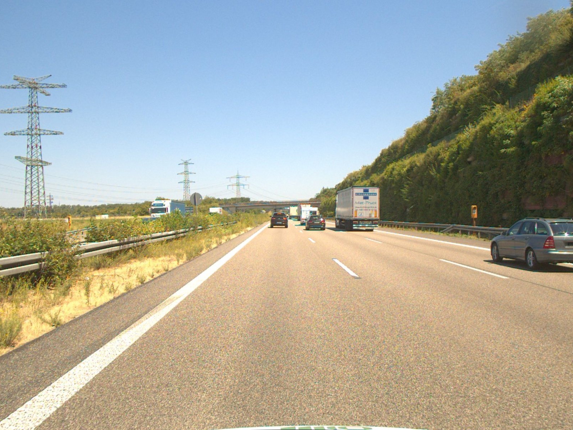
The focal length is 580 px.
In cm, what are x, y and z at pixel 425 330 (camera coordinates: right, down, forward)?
(187, 148, 773)

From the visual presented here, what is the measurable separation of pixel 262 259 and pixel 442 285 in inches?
334

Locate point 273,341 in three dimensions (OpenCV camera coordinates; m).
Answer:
(-0.16, 1.46, 7.00)

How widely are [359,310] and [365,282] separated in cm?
409

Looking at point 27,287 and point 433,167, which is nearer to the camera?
point 27,287

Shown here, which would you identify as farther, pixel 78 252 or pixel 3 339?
pixel 78 252

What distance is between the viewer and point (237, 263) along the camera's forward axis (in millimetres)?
18128

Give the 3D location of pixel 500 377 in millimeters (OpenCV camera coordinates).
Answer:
(2023, 1461, 5446)

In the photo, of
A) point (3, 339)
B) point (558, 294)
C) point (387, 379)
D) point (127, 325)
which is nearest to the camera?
point (387, 379)

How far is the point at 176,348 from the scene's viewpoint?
264 inches

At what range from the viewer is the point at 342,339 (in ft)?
23.6

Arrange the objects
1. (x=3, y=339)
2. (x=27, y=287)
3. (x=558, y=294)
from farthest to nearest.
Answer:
(x=558, y=294) → (x=27, y=287) → (x=3, y=339)

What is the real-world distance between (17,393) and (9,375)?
2.00 feet

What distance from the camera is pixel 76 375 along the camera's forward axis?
18.0ft

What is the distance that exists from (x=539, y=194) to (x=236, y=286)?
28.9 meters

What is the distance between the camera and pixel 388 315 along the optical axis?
8828 mm

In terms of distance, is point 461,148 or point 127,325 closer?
point 127,325

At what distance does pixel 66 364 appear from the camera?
5.87m

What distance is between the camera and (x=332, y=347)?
6751 mm

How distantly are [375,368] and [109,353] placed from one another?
289 centimetres

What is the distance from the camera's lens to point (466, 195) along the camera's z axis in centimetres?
4877

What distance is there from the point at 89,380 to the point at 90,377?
62 mm

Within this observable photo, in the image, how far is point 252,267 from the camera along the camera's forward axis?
16.7 meters
